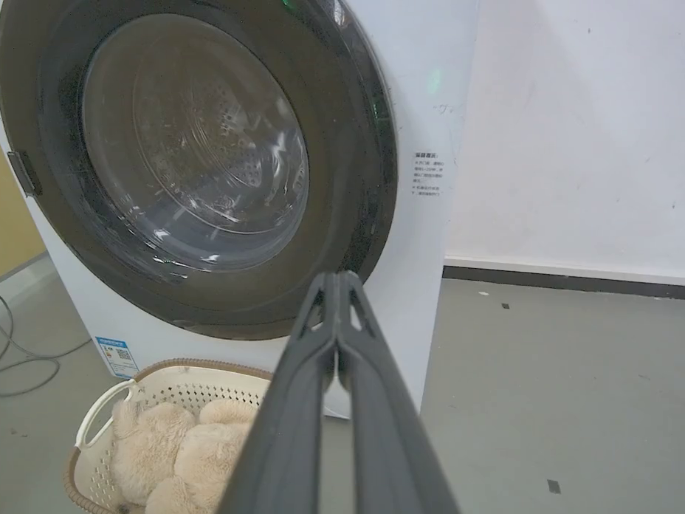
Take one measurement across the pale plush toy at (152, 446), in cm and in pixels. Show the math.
Physical span ≈ 11.6 cm
Opposite edges: (150, 492), (154, 406)
Apparent span = √((154 - 150)² + (492 - 406)²) = 86 px
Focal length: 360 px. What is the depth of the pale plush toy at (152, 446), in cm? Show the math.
Depth = focal length × physical span / apparent span = 360 × 11.6 / 86 = 48.6 cm
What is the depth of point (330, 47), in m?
0.305
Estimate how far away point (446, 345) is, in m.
0.821
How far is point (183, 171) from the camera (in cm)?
50.0
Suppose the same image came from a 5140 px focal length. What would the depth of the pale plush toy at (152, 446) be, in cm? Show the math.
Depth = focal length × physical span / apparent span = 5140 × 11.6 / 86 = 693.3 cm
